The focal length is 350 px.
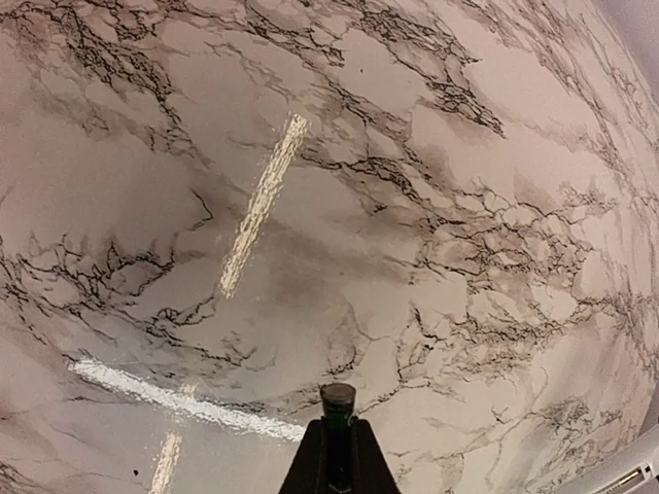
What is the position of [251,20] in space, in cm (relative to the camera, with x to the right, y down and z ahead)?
(-4.3, -12.0, 14.7)

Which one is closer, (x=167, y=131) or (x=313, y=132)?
(x=167, y=131)

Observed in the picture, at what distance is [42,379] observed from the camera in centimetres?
11.8

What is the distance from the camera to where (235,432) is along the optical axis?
0.154 meters

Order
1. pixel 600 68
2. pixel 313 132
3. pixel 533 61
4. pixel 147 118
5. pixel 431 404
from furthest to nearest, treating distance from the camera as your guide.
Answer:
pixel 600 68 → pixel 533 61 → pixel 431 404 → pixel 313 132 → pixel 147 118

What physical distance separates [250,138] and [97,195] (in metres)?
0.075

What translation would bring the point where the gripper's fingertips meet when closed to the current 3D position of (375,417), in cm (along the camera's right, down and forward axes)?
(2.1, 3.9, 8.9)

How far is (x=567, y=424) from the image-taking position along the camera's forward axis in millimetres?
266

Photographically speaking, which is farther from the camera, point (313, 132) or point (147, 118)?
point (313, 132)

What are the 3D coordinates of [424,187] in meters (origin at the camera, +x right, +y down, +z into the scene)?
(0.049, -0.037, 0.186)

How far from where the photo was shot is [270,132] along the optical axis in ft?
0.508

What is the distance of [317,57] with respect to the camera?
0.529 ft

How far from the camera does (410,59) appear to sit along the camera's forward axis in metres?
0.181

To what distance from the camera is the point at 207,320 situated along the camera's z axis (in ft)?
0.486

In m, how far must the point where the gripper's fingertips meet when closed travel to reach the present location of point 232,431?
0.088

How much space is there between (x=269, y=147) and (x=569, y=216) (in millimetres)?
242

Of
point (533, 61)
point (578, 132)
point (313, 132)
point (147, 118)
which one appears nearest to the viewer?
point (147, 118)

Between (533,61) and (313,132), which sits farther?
(533,61)

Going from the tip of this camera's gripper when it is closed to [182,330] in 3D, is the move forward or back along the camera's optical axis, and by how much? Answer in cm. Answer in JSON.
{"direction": "forward", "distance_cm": 5.1}

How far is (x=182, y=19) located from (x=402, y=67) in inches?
4.86

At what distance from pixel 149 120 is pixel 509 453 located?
0.335 metres

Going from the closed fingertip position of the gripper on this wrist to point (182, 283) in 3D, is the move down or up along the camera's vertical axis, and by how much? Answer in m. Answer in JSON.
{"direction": "up", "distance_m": 0.040}

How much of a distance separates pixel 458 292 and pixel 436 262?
2.6 centimetres

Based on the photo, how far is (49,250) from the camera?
0.120m

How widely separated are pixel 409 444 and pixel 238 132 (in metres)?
0.201

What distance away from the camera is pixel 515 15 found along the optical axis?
0.718 feet

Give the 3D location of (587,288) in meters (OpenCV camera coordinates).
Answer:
(0.228, 0.031, 0.259)
